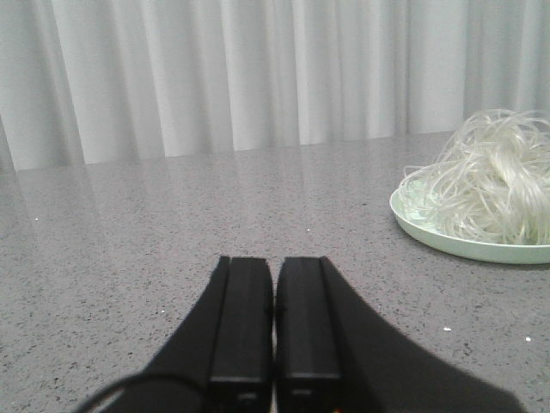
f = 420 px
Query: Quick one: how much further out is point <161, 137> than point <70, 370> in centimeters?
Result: Approximately 54.9 centimeters.
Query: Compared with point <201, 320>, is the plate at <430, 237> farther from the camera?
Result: Yes.
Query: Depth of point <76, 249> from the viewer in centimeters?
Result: Approximately 43.6 centimeters.
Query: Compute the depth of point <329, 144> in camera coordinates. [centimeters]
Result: Approximately 78.9 centimeters.
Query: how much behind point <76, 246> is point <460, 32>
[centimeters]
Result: Approximately 29.8 centimeters.
